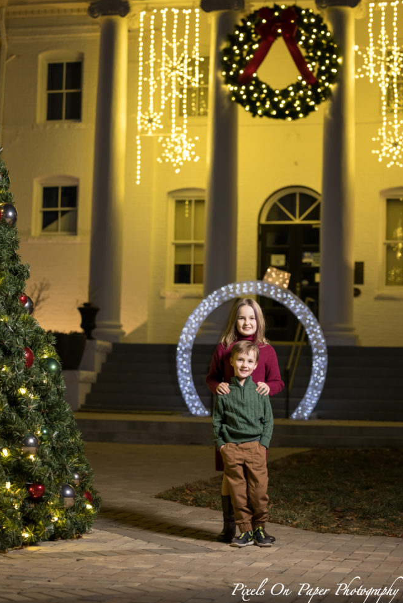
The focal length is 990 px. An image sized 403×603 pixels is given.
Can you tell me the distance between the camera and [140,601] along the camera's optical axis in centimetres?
489

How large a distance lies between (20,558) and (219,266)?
12.9 m

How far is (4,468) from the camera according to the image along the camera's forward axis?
20.7 ft

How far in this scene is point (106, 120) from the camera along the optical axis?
19714 millimetres

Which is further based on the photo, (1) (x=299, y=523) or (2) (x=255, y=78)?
(2) (x=255, y=78)

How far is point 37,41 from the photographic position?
77.2 feet

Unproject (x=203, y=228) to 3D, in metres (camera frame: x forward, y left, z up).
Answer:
(22.52, -0.05, 1.68)

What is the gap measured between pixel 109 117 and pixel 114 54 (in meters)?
1.34

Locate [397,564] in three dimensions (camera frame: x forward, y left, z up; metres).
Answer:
(6.13, -1.22, -1.64)

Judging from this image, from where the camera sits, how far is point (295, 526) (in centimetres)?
765

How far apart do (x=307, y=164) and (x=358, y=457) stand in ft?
36.0

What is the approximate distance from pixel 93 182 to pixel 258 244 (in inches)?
179

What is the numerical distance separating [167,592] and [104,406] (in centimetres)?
1207

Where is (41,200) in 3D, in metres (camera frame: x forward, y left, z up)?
(23.42, 3.81, 2.41)

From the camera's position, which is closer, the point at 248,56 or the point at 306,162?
the point at 248,56

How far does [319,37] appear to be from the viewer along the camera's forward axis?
58.8 feet

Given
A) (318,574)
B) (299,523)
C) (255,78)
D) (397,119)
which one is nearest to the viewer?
(318,574)

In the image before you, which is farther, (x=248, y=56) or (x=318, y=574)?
(x=248, y=56)

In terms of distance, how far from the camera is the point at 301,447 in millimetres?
13792

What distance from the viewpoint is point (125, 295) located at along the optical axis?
22388mm

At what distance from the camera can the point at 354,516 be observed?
8089 mm

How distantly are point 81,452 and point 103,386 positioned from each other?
1083 centimetres

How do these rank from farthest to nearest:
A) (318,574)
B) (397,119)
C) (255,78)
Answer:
(397,119)
(255,78)
(318,574)
